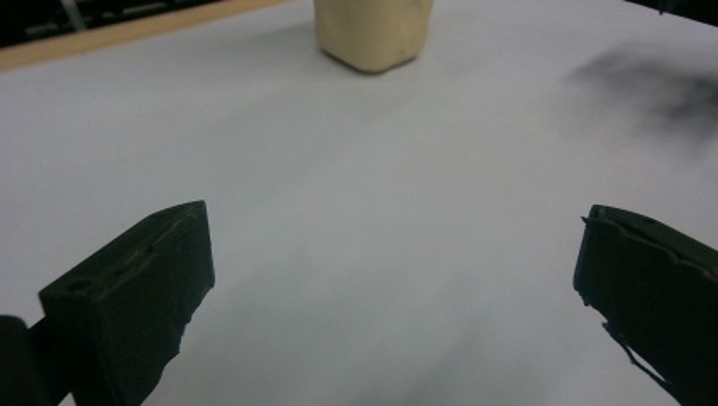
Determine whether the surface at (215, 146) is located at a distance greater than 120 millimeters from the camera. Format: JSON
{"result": true}
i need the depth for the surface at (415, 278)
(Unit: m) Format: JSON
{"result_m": 0.185}
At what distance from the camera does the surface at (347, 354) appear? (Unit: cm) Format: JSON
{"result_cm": 15.7}
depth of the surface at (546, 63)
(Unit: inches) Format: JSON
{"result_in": 14.1}
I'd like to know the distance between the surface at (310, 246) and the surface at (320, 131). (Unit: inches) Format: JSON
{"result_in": 4.0}
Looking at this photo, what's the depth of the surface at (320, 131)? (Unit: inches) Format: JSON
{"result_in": 10.3}
